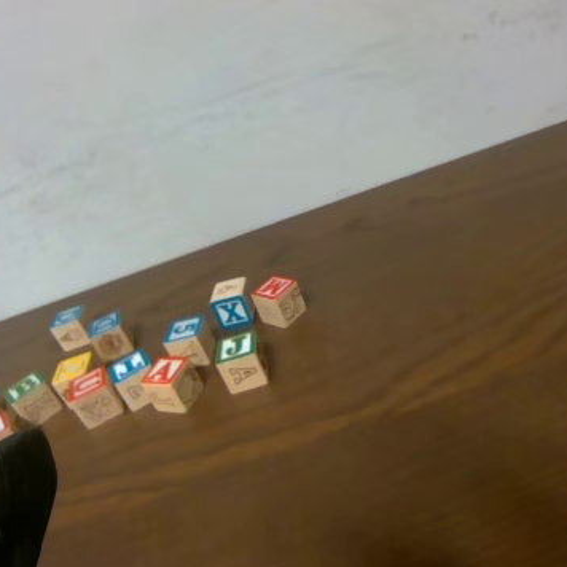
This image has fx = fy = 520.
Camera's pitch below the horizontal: 29 deg
